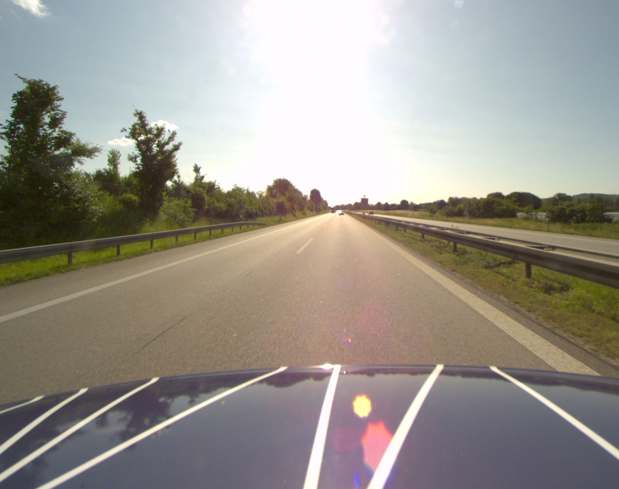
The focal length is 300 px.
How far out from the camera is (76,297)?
23.1 feet

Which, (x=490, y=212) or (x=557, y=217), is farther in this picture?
(x=490, y=212)

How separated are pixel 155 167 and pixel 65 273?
47.2ft

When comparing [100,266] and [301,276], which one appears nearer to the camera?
[301,276]

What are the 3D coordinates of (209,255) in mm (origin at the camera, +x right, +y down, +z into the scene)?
(-3834, 399, 12459)

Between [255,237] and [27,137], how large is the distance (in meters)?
11.3

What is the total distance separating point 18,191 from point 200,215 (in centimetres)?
1768

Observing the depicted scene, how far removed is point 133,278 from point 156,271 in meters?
0.89

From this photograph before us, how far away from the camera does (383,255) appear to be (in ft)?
34.6

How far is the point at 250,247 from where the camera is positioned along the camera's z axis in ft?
49.2

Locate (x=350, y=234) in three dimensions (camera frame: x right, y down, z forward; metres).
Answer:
(2.84, -0.69, 19.77)

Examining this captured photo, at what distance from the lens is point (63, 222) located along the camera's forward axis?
46.7 ft

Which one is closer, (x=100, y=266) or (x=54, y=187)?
(x=100, y=266)

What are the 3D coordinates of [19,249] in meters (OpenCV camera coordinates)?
(-10.77, 0.09, 12.60)

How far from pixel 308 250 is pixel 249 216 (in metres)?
30.4

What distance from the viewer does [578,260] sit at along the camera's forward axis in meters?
9.01

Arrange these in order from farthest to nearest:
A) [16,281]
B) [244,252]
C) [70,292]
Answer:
[244,252], [16,281], [70,292]

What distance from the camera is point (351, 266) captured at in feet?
28.9

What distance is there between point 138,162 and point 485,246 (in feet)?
74.3

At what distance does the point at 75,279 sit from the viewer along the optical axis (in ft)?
29.6

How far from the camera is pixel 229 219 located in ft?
114

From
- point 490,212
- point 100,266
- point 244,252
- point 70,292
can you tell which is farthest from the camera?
point 490,212

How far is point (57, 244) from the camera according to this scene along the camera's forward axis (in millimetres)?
14106
